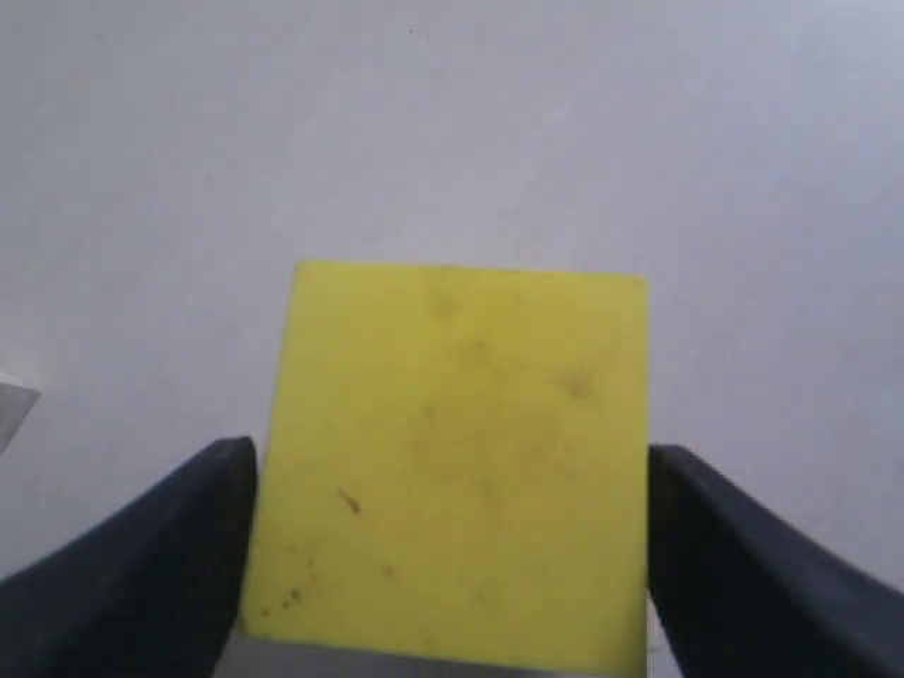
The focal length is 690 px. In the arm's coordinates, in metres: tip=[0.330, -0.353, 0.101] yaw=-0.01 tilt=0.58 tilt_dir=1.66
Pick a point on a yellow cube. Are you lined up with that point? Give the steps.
Yellow cube: pixel (454, 502)
Where the gripper would land: (459, 493)
Gap right in the image ≈ 0.000 m
Gap up in the image ≈ -0.001 m
Image right, in the arm's axes = (cos(yaw), sin(yaw)) = (cos(-0.01), sin(-0.01)) = (1.000, -0.010)
Image up, in the arm's axes = (-sin(yaw), cos(yaw)) = (0.010, 1.000)
Move = gap right × image right + gap up × image up = 0.000 × (1.000, -0.010) + (-0.001) × (0.010, 1.000) = (0.000, -0.001) m
New position = tip + move = (0.330, -0.353) + (0.000, -0.001) = (0.330, -0.354) m
Length of the move = √(0.000² + (-0.001)²) = 0.001 m
Lined up (within 0.02 m)? 0.001 < 0.02, so yes
